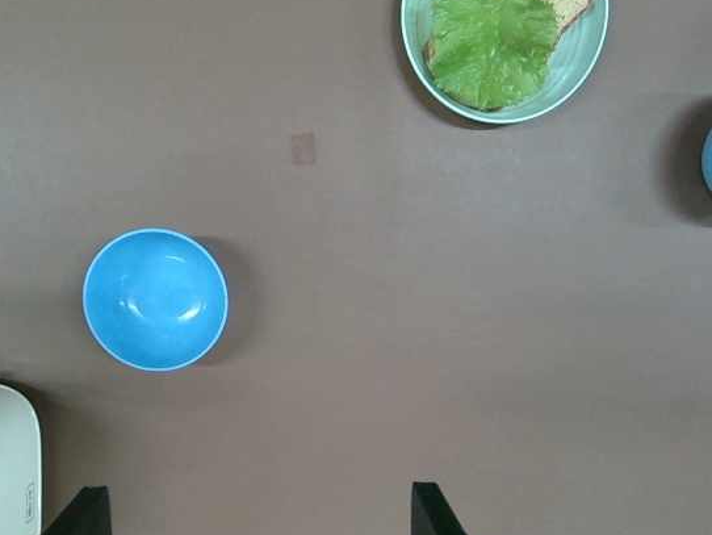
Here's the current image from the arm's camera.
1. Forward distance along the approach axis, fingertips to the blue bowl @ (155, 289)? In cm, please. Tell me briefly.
Still 36.0 centimetres.
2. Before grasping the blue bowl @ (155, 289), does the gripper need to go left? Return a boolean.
True
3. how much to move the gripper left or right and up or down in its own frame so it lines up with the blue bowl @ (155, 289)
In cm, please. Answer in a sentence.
It's 13.3 centimetres to the left and 4.3 centimetres up.
